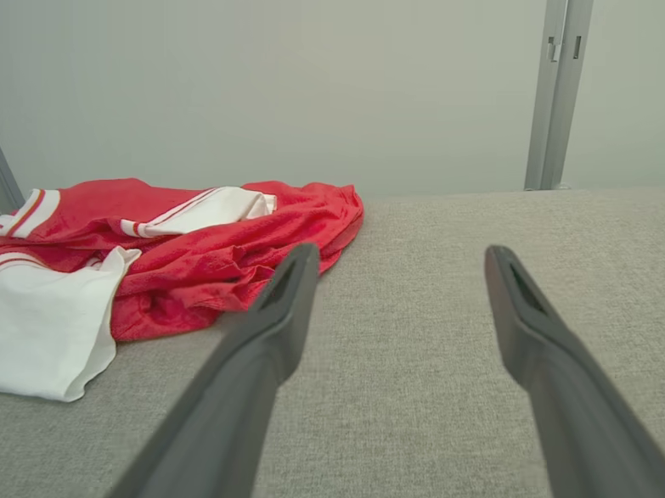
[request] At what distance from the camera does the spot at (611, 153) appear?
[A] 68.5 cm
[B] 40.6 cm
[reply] [A] 68.5 cm
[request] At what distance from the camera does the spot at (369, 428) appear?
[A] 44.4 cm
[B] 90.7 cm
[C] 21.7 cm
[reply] [C] 21.7 cm
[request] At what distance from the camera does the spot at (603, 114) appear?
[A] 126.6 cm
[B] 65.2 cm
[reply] [B] 65.2 cm
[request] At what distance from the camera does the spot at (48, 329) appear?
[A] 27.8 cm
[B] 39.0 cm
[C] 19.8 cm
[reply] [A] 27.8 cm
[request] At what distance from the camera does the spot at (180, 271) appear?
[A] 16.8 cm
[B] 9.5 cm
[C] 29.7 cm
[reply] [C] 29.7 cm
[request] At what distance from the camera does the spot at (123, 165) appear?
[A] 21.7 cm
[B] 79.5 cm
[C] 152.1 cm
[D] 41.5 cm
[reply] [B] 79.5 cm
